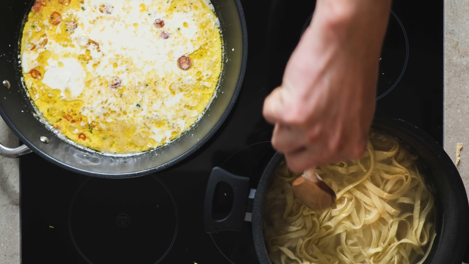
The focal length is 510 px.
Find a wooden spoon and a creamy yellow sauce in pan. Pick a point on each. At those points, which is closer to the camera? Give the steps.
Wooden spoon: at (313, 191), depth ~ 59.6 cm
Creamy yellow sauce in pan: at (121, 52), depth ~ 69.2 cm
Comparison: 59.6 < 69.2
Closer: wooden spoon
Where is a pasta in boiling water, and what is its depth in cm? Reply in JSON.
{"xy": [353, 226], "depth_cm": 63.4}
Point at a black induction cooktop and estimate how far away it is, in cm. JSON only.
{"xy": [171, 198], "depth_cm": 69.4}
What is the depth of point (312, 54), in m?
0.350
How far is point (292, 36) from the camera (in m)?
0.683
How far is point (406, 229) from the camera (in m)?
0.638
